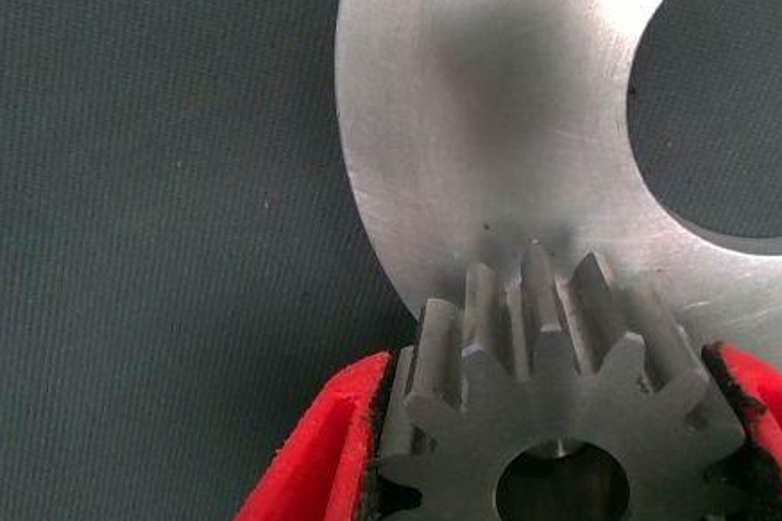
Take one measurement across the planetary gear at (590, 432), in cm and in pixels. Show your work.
Real size ≈ 4.0 cm
Endpoints: (383, 432), (743, 432)
Size in pixels = 743 - 383 = 360 px
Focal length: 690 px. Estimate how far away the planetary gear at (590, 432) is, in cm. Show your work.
Distance from the camera = focal length * real size / size in pixels = 690 * 4.0 / 360 = 7.7 cm
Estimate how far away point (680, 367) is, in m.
0.073
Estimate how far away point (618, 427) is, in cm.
7.4
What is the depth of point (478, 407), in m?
0.073
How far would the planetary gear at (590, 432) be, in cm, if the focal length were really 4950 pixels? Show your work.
Distance from the camera = focal length * real size / size in pixels = 4950 * 4.0 / 360 = 55.0 cm
